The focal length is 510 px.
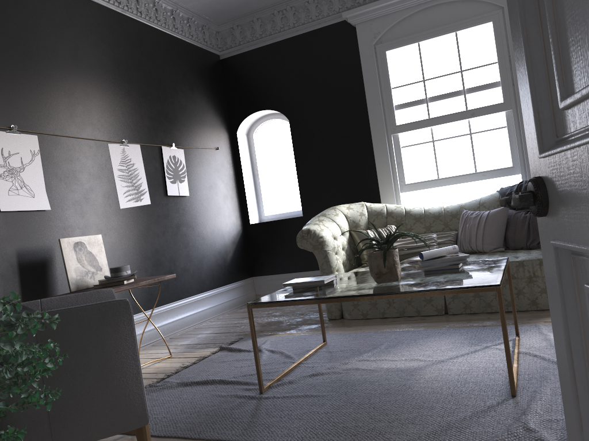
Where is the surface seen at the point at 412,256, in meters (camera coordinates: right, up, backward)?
(1.19, -0.26, -5.12)

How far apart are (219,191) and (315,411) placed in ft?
14.8

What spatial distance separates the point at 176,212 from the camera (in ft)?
19.4

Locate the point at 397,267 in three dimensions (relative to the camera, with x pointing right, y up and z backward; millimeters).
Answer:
(620, -225, -3078)

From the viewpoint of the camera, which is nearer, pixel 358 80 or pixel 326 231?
pixel 326 231

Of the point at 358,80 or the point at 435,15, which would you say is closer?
the point at 435,15

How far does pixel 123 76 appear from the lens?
17.7 ft

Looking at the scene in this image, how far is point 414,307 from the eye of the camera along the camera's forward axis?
4.66 m

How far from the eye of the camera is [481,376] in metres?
2.85

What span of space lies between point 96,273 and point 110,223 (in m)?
0.78

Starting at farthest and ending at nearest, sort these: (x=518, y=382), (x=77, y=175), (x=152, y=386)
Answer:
(x=77, y=175) → (x=152, y=386) → (x=518, y=382)

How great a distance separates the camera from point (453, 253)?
3.35 metres

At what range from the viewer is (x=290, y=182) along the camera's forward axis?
7.32 meters

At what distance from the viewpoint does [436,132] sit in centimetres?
607

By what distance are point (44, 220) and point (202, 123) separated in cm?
283

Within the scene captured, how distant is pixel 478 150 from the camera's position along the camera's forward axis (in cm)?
589

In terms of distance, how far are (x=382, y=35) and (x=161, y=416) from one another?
5065 millimetres

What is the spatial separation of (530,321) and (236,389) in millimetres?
2295

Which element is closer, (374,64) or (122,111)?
(122,111)

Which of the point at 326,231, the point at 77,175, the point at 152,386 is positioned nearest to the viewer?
the point at 152,386

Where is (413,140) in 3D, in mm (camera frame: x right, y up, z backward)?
(1447, 1090, -6185)

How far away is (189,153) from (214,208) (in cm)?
80

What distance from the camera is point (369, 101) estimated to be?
6.26 m
